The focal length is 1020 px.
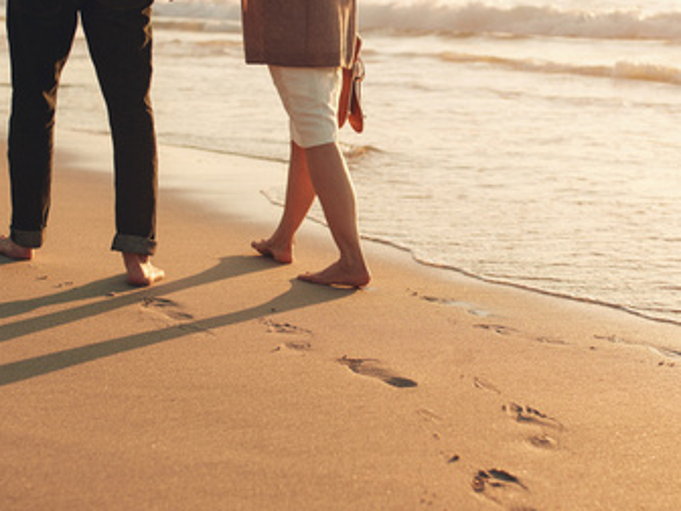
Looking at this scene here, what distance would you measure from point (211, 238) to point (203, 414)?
191 centimetres

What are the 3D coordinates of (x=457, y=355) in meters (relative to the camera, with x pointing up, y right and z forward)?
(-0.27, 0.32, 2.80)

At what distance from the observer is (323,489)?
6.56ft

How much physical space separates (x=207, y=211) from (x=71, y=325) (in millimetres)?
1727

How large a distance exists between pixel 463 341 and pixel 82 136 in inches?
178

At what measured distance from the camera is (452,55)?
13.5 m

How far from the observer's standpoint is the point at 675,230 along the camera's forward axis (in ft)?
13.8

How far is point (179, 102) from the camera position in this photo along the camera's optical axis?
8671 mm

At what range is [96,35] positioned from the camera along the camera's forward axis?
3.36 metres

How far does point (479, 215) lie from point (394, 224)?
0.40 metres

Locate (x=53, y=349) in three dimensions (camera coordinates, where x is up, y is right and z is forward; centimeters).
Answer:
(-24, -75, 277)

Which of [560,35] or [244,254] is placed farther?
[560,35]

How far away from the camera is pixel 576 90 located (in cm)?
946

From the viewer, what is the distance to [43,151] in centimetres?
359

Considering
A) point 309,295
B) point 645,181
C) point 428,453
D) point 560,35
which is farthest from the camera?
point 560,35

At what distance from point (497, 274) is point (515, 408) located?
1.25 m

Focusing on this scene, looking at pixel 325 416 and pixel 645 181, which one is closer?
pixel 325 416

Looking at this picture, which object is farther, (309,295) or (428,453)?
(309,295)

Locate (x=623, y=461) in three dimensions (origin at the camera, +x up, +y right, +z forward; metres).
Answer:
(-0.43, 0.60, 2.16)

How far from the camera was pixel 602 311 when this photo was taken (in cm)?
322

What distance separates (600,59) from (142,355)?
36.8 feet

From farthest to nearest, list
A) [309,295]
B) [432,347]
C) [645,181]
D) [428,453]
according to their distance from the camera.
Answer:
[645,181] > [309,295] > [432,347] > [428,453]

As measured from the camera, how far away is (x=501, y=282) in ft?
11.7
